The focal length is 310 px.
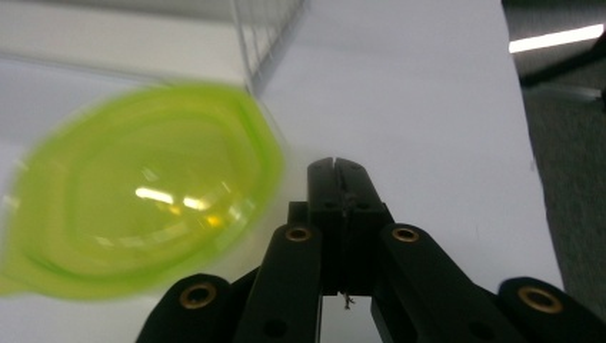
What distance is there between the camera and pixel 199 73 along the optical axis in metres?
0.237

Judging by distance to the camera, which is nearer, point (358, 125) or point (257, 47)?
point (358, 125)

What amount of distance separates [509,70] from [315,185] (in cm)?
24.6

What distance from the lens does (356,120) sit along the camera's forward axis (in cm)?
22.3

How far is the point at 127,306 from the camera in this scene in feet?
0.494

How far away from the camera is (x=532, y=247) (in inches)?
6.38

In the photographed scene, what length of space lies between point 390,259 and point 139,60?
0.263 metres

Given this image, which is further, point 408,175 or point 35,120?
point 35,120

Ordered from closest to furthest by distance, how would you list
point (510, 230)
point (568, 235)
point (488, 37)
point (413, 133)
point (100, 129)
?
point (100, 129) → point (510, 230) → point (413, 133) → point (488, 37) → point (568, 235)

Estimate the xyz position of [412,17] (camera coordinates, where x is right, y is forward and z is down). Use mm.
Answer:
(109, 305, -151)

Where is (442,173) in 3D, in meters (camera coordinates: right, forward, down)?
(0.087, 0.192, 0.002)

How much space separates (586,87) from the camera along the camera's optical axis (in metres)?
1.188

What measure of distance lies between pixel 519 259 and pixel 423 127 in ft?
0.324

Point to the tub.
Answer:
(136, 193)

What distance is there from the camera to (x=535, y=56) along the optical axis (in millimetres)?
1257

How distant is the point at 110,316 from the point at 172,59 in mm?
191

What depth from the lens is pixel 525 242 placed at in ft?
0.537

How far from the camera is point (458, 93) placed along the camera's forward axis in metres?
0.237
